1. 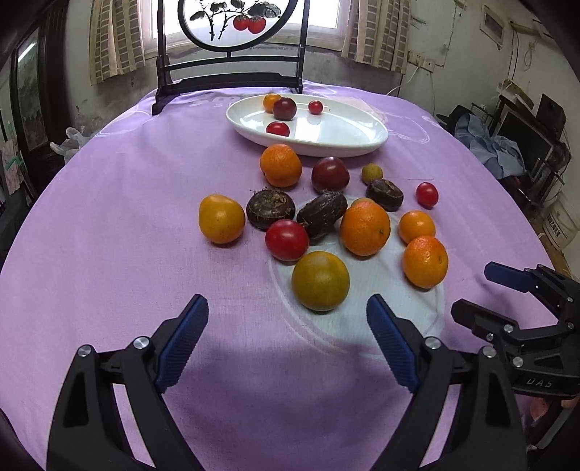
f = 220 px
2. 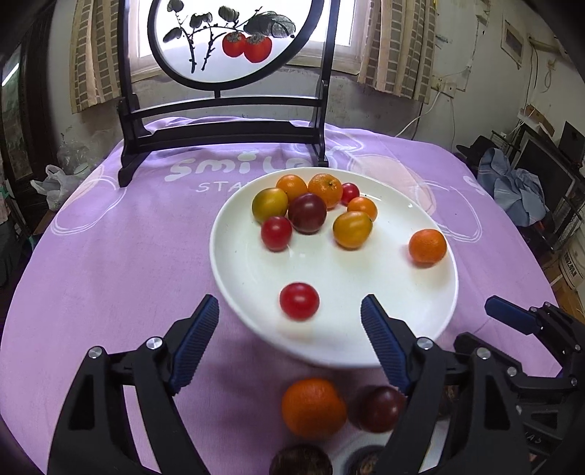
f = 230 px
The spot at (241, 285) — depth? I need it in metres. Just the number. 0.182
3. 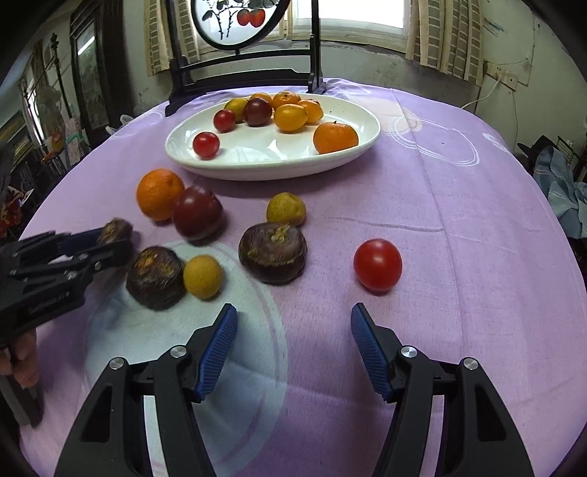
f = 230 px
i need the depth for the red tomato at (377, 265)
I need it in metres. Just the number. 0.118
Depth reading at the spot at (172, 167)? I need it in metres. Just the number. 0.233
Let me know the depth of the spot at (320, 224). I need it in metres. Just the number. 0.165
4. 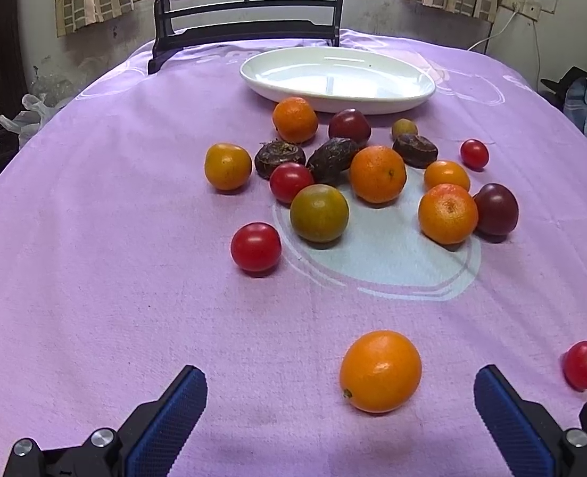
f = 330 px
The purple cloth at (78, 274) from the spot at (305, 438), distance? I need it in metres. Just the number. 0.190
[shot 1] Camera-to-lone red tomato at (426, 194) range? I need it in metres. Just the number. 0.224
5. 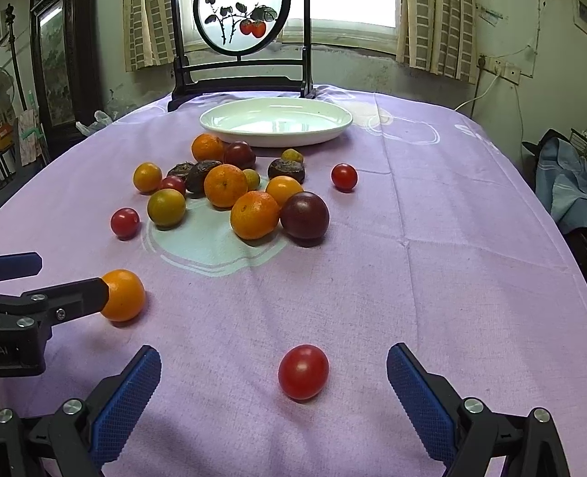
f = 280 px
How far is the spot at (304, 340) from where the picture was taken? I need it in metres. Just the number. 0.170
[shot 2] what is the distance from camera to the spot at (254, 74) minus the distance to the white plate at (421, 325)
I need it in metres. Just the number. 0.091
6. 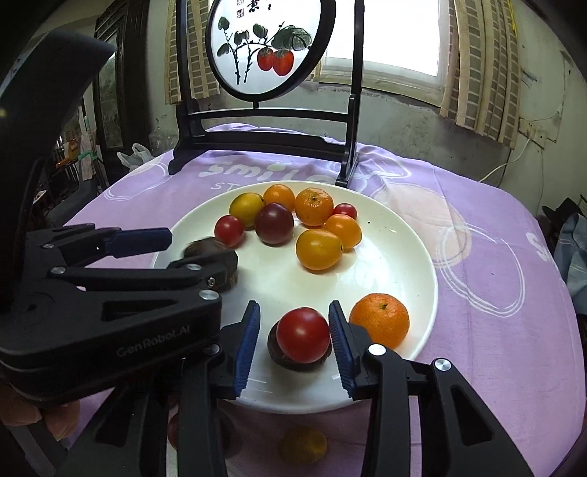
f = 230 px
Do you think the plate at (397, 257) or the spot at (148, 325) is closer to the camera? spot at (148, 325)
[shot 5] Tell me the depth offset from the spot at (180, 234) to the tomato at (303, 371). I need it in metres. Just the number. -0.117
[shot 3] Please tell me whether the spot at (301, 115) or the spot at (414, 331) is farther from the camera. spot at (301, 115)
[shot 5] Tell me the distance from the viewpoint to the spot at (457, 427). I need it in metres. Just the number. 0.056
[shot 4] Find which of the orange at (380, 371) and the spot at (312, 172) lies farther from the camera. spot at (312, 172)
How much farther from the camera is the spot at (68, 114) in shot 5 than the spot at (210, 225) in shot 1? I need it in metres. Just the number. 1.042
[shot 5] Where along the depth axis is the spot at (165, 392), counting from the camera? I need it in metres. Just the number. 0.136
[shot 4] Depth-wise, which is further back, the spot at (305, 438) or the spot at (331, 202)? spot at (331, 202)
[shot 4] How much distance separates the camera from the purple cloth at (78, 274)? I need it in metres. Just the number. 0.201
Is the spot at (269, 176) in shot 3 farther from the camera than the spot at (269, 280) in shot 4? Nope
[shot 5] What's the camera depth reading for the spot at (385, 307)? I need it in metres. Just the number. 0.189
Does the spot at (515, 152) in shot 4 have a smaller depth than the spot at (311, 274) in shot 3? Nope
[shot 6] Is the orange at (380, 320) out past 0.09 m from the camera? Yep
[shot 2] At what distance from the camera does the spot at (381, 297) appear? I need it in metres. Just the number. 0.196
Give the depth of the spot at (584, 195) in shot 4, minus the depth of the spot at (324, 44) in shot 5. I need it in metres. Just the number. -0.750
